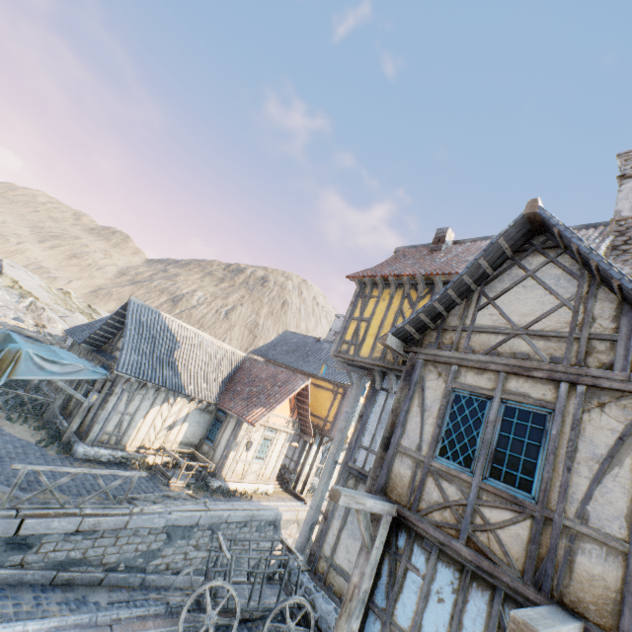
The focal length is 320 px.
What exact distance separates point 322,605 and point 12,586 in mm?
7543

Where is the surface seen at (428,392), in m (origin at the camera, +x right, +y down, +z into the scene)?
(2.23, 1.52, 6.29)

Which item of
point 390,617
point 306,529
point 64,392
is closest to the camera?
point 390,617

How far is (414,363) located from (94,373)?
12515 millimetres

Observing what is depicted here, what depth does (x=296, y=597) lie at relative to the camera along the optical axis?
23.1 ft

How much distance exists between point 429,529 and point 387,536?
974 mm

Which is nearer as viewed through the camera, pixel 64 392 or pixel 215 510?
pixel 215 510

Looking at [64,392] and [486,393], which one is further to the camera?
[64,392]

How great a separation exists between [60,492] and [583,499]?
41.3ft

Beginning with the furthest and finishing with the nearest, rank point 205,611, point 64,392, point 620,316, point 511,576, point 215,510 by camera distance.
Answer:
point 64,392, point 215,510, point 205,611, point 620,316, point 511,576

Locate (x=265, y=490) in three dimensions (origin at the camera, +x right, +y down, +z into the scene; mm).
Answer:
(-2731, 9359, 16969)

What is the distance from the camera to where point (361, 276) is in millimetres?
11328

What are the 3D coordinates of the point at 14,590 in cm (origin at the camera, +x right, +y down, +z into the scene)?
(-724, 658, 758)

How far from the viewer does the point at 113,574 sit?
9.52m

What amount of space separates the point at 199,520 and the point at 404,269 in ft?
38.4

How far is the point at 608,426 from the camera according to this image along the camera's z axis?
4195mm

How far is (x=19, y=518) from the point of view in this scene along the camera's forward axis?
7652 mm

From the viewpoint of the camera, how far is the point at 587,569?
376cm

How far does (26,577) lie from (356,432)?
9.21 m

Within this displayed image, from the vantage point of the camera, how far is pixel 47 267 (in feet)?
256

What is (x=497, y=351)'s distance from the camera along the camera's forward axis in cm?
572

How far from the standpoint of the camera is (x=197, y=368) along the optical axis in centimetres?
1645
